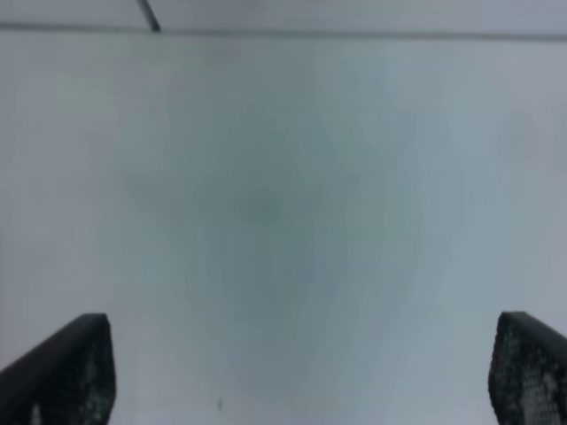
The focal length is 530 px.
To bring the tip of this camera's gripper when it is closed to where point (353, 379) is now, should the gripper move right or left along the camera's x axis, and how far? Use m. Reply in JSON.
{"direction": "right", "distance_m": 0.039}

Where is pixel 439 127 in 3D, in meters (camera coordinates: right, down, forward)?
(0.099, -0.056, 0.335)

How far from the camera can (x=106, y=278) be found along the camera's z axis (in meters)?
0.328

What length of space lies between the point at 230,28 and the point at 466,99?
0.153m

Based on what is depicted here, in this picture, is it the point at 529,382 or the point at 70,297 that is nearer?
the point at 529,382

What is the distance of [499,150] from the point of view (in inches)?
13.17

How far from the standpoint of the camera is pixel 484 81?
336mm

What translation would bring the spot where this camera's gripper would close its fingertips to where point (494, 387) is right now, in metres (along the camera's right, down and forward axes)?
(0.043, 0.007, 0.000)

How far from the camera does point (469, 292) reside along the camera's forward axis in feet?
1.082

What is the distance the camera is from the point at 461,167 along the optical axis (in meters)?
0.334

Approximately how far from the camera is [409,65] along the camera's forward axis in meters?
0.336

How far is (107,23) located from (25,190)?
0.114 meters

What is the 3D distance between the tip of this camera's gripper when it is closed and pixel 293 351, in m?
0.213

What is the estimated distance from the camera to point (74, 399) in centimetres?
9.9

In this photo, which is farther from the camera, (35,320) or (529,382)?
(35,320)

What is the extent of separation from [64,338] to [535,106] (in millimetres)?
321

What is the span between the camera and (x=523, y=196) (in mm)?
333

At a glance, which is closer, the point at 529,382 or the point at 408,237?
the point at 529,382

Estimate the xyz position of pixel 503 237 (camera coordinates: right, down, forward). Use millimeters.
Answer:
(137, 13, 332)

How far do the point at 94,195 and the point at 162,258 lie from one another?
5.7 cm

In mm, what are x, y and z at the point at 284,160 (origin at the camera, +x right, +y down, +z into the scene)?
(2, -35, 333)

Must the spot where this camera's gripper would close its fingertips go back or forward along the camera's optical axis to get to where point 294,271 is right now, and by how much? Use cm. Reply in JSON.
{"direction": "forward", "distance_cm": 20.9}

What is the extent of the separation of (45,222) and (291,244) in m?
0.151

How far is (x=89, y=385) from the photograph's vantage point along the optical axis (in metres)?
0.106

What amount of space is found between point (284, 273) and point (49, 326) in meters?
0.146
